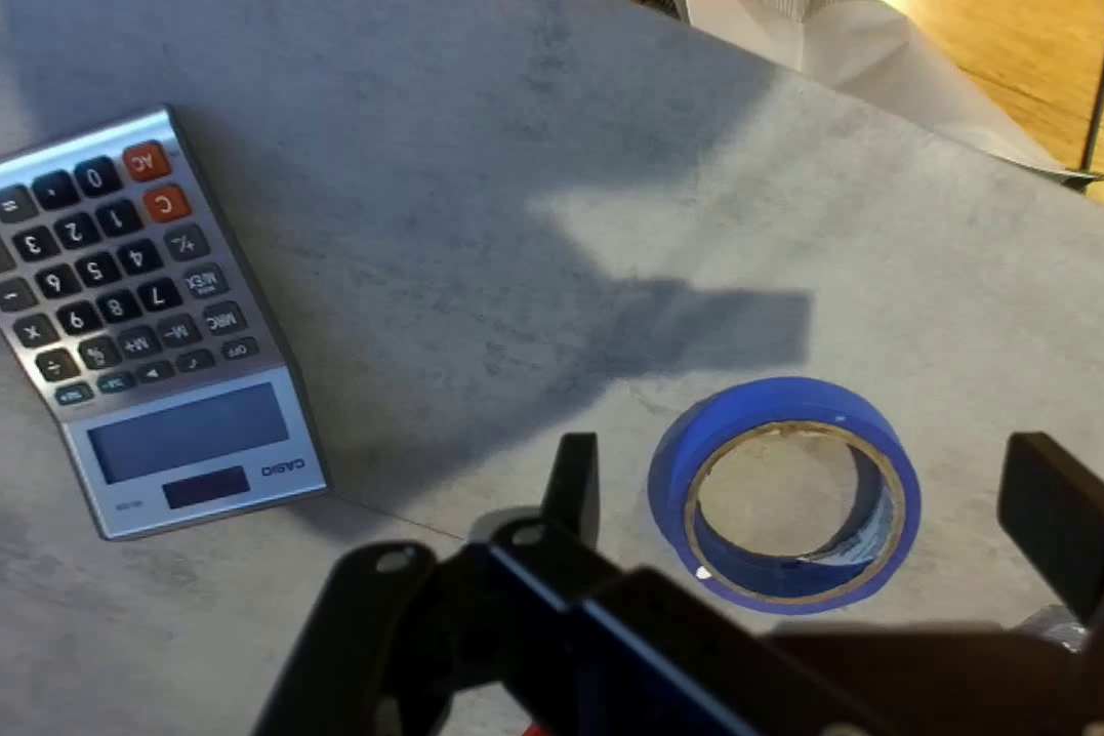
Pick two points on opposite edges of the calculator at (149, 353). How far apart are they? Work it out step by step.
Physical size ≈ 14.0 cm
Edge pixels: (52, 143), (225, 515)
Apparent size = √((225 − 52)² + (515 − 143)²) = 410 px
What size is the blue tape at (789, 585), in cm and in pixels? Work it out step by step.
Physical size ≈ 9.0 cm
Edge pixels: (673, 546), (901, 448)
Apparent size = √((901 − 673)² + (546 − 448)²) = 248 px
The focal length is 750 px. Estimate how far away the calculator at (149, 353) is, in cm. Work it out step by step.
Depth = focal length × physical size / apparent size = 750 × 14.0 / 410 = 25.6 cm
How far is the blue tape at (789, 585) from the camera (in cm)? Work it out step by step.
Depth = focal length × physical size / apparent size = 750 × 9.0 / 248 = 27.2 cm
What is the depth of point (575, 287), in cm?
27.0
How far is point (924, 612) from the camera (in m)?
0.32
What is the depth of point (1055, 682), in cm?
8.7
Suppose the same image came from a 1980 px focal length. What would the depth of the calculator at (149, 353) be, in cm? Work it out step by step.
Depth = focal length × physical size / apparent size = 1980 × 14.0 / 410 = 67.6 cm
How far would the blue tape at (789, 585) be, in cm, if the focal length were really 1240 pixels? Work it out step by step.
Depth = focal length × physical size / apparent size = 1240 × 9.0 / 248 = 45.0 cm
